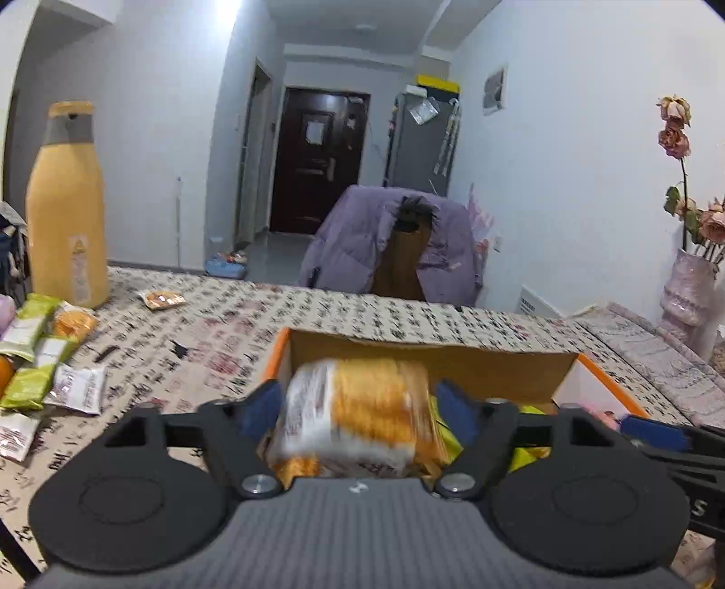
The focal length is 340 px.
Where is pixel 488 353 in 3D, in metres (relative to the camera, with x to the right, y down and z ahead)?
(0.126, 0.050, 0.314)

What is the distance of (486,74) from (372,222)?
6.104 feet

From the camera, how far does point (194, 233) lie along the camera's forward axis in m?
2.406

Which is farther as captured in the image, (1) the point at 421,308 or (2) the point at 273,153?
(2) the point at 273,153

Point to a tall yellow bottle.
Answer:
[68,204]

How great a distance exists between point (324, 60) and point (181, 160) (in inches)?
106.30

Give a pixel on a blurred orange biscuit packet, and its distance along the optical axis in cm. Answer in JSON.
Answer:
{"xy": [362, 421], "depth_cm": 13.7}

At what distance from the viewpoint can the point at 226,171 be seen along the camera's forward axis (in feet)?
8.792

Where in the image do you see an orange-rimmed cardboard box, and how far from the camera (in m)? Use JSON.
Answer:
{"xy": [430, 362], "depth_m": 0.315}

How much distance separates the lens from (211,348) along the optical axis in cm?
36.5

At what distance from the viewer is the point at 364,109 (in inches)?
157.85

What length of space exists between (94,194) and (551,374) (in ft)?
2.076

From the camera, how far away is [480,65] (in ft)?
6.739

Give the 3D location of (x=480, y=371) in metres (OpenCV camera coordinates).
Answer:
(0.122, 0.069, 0.322)

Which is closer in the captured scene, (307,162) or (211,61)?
(211,61)

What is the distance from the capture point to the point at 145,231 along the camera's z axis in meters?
2.347

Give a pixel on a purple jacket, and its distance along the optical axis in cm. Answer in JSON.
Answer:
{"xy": [353, 238], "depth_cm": 108.8}

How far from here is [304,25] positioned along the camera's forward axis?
2.843m

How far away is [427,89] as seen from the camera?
257.8 cm

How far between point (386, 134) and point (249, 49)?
88.89 inches

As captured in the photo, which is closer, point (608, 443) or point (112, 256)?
point (608, 443)
